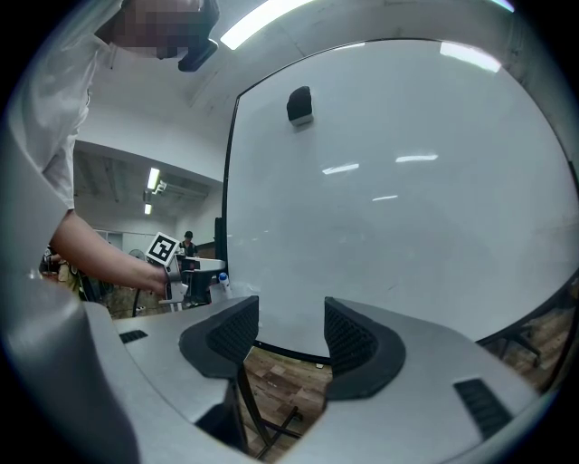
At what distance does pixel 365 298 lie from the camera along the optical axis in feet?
0.645

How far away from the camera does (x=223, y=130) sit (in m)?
1.926

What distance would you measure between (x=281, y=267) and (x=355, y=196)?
0.196m

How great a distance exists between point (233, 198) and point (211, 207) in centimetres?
346.9

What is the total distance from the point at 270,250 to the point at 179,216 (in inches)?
249.35

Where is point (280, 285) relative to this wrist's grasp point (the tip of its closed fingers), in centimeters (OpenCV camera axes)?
(-1.4, 5.8, 16.1)

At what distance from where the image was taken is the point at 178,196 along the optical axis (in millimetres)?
3656

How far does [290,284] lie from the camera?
0.258 m

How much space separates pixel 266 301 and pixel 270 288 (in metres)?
0.033

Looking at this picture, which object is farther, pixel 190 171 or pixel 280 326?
pixel 190 171

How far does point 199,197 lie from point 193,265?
4.345 m

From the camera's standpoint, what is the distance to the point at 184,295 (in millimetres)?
253

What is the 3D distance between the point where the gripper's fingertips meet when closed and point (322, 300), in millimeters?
155

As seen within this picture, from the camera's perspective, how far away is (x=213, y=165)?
179.4 centimetres

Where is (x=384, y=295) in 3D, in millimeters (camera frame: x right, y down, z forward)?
(152, 106, 184)

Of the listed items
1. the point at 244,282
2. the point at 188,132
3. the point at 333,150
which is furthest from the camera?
the point at 188,132

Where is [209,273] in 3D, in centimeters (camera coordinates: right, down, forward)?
(-20.0, 10.5, 30.2)

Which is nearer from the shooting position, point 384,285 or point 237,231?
point 384,285

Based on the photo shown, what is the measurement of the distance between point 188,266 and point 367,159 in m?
0.439

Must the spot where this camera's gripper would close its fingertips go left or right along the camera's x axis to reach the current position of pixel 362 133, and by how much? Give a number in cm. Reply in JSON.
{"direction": "right", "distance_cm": 14.9}

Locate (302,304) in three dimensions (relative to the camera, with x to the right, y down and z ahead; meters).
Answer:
(0.024, 0.143, 0.244)

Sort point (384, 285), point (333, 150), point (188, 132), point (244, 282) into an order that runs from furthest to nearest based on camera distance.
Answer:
point (188, 132), point (244, 282), point (333, 150), point (384, 285)

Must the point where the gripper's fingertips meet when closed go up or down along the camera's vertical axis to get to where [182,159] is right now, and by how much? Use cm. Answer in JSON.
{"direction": "up", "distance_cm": 100.3}

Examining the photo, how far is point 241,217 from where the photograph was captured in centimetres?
33.0

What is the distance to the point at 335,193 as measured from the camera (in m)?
0.245

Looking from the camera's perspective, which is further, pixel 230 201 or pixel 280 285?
pixel 230 201

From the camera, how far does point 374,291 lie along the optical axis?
192mm
